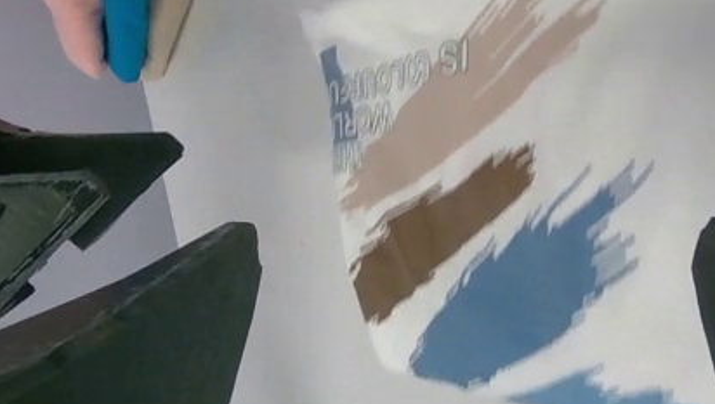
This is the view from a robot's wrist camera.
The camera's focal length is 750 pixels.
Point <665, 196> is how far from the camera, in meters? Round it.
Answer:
Somewhere near 0.24 m.
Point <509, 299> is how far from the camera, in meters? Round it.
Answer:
Somewhere near 0.31 m.
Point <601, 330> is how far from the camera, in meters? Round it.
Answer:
Somewhere near 0.27 m.
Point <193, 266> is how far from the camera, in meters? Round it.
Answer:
Somewhere near 0.12 m.
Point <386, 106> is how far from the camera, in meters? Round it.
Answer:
Somewhere near 0.37 m.
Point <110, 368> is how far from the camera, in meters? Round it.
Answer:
Somewhere near 0.10 m.
